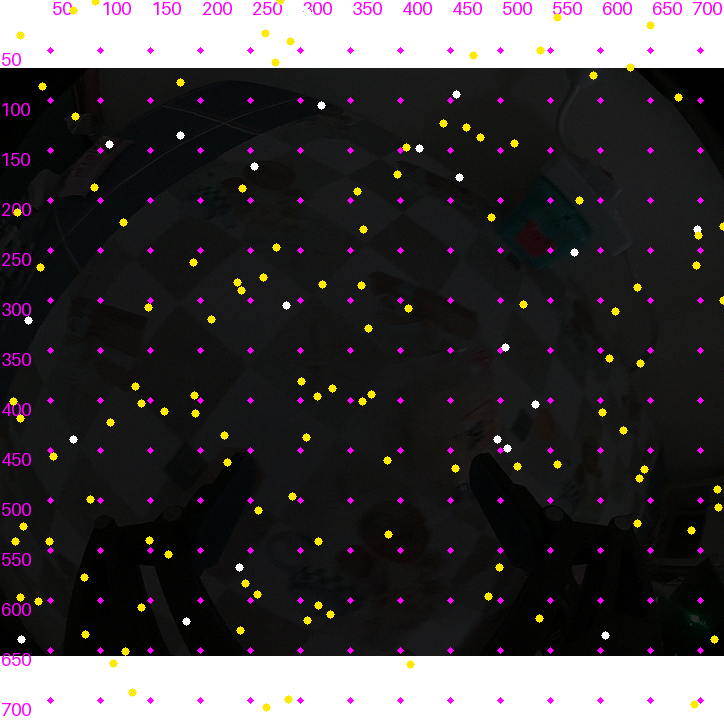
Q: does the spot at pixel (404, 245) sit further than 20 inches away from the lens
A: No.
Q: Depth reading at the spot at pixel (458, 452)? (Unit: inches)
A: Roughly 5.2 inches.
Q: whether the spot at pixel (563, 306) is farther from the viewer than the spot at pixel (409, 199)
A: Yes.
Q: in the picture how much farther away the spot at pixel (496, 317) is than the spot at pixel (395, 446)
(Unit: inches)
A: Roughly 1.9 inches.
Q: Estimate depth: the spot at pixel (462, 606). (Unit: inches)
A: Roughly 6.1 inches.
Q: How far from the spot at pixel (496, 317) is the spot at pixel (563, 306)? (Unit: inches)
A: Roughly 5.4 inches.
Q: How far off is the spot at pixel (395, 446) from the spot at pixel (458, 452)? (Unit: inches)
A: Roughly 1.8 inches.
